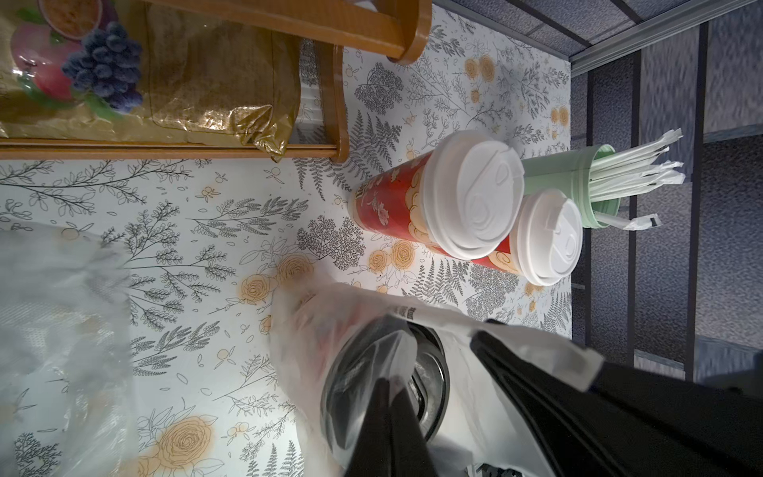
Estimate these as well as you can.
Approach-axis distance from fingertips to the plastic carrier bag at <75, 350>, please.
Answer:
Around 87mm to go.
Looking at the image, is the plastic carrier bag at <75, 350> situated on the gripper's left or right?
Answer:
Left, as far as I can tell.
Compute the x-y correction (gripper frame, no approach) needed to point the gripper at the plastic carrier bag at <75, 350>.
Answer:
Move 241mm left and 79mm down.
